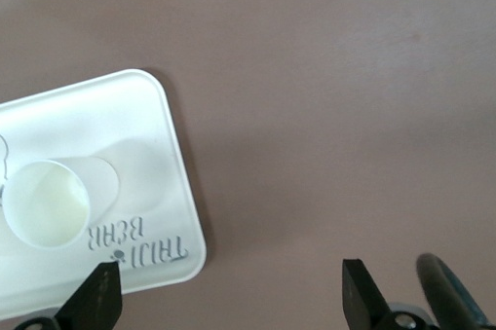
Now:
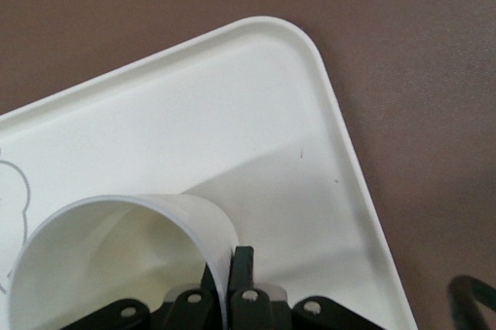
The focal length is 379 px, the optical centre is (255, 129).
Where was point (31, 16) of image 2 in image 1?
[7, 47]
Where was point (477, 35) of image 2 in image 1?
[245, 88]
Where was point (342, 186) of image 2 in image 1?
[173, 158]
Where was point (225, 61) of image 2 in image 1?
[118, 88]
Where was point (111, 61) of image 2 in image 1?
[55, 80]
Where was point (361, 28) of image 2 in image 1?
[189, 78]
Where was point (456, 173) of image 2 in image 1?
[228, 156]
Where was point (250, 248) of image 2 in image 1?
on the gripper
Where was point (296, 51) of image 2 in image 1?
[154, 87]
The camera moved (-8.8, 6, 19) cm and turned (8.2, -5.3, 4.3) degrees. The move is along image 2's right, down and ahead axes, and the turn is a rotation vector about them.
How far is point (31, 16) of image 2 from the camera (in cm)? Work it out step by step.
Match in image 1: (7, 47)
Lens distortion: small
Corrected for the turn = (7, 47) rotated by (-8.2, 5.3, -4.3) degrees = (55, 121)
Shift in y = 121 − 16 = 105 px
Pixels from centre = 121 − 129 = -8 px
Depth = (focal length × move down − pixels from centre × move ahead) / shift = (379 × 6 − (-8) × 19) / 105 = (2274 − (-152)) / 105 = 2426 / 105 = 23.1 cm
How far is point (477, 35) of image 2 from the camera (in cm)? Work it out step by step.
Match in image 1: (245, 88)
Lens distortion: small
Corrected for the turn = (245, 88) rotated by (-8.2, 5.3, -4.3) degrees = (279, 142)
Shift in x = 279 − 477 = -198 px
Pixels from centre = 279 − 255 = 24 px
Depth = (focal length × move right − pixels from centre × move ahead) / shift = (379 × (-8.8) − 24 × 19) / (-198) = (-3335.2 − 456) / (-198) = -3791.2 / (-198) = 19.1 cm
